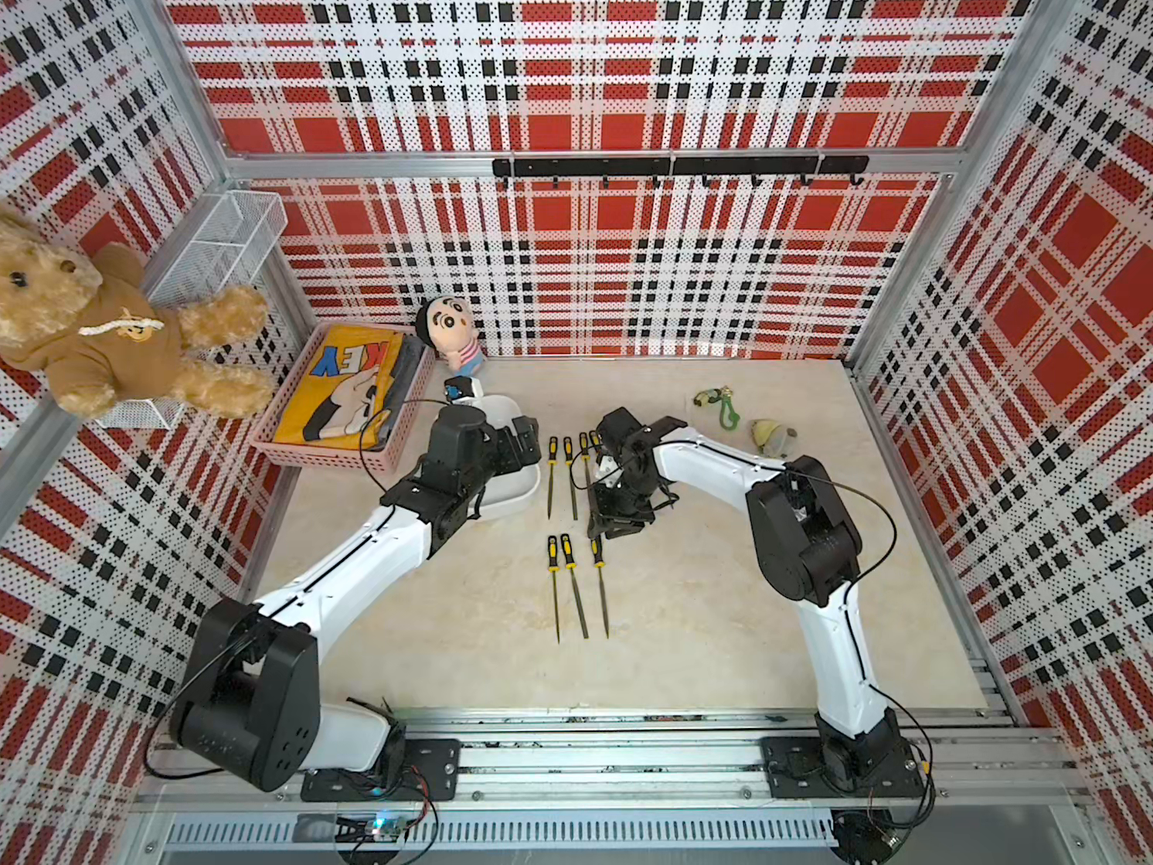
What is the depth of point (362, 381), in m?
1.091
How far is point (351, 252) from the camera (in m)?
1.075
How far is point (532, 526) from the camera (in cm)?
99.2
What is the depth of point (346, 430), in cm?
102.2
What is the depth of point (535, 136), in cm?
90.4
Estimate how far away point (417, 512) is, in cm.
60.0
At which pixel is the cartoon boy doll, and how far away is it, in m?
(443, 323), 1.104 m
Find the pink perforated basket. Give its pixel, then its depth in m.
(336, 395), 1.086 m
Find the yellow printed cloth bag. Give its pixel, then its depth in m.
(345, 389), 1.091 m
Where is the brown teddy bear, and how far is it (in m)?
(101, 339), 0.560 m
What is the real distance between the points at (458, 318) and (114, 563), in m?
0.666
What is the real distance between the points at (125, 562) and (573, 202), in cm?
84.9
